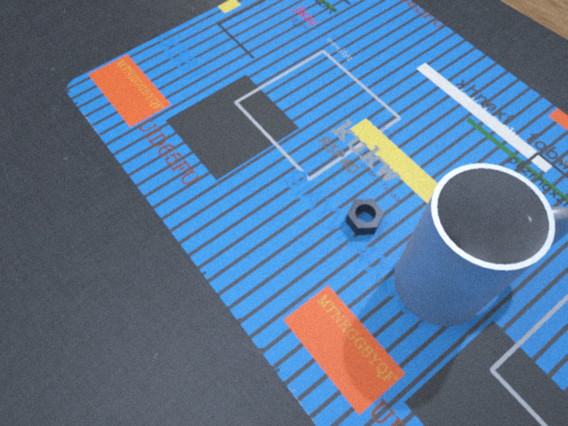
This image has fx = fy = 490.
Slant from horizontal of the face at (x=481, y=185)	90 degrees
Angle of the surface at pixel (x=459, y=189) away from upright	0 degrees
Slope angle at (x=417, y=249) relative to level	90 degrees
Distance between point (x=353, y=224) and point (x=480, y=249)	95 mm
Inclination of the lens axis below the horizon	62 degrees
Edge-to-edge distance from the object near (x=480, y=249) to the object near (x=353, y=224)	27 mm
